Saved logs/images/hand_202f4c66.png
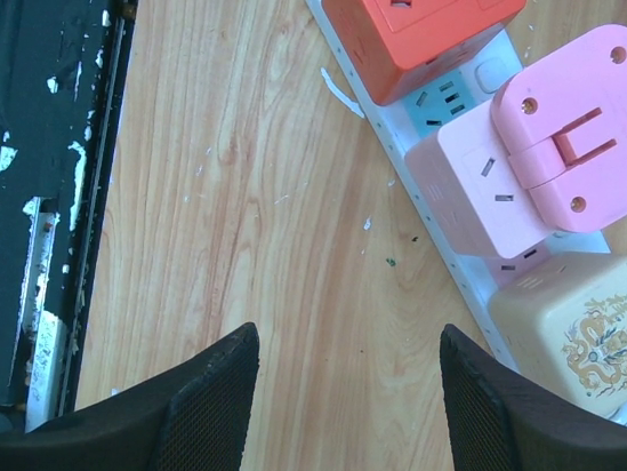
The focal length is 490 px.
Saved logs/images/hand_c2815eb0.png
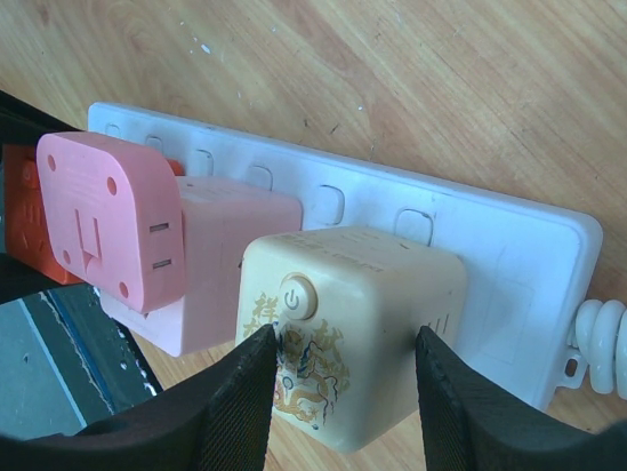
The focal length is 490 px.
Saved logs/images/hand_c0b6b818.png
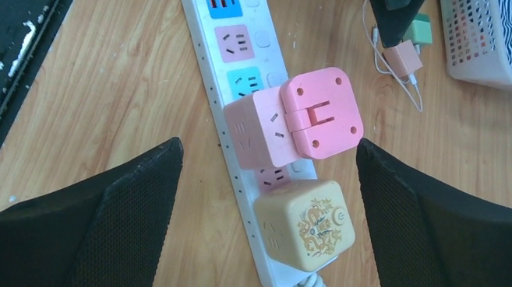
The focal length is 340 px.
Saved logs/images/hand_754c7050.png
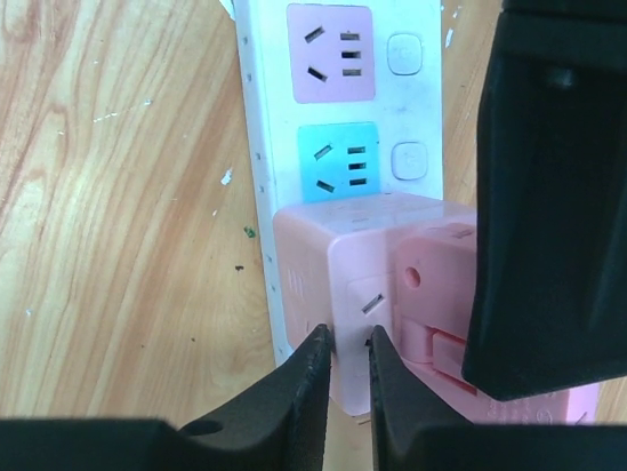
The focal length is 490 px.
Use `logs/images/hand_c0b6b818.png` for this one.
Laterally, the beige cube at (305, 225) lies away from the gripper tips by 2.3 centimetres to the right.
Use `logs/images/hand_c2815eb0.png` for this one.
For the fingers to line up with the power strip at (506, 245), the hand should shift 5.2 centimetres to the right.
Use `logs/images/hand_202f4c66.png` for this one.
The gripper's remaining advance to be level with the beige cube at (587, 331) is 3.1 centimetres.
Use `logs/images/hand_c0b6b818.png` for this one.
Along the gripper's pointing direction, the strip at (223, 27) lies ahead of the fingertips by 17.1 centimetres.
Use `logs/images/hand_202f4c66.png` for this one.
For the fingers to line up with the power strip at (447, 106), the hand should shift 4.5 centimetres to the right.
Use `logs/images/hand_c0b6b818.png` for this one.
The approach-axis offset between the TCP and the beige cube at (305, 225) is 1.0 centimetres.
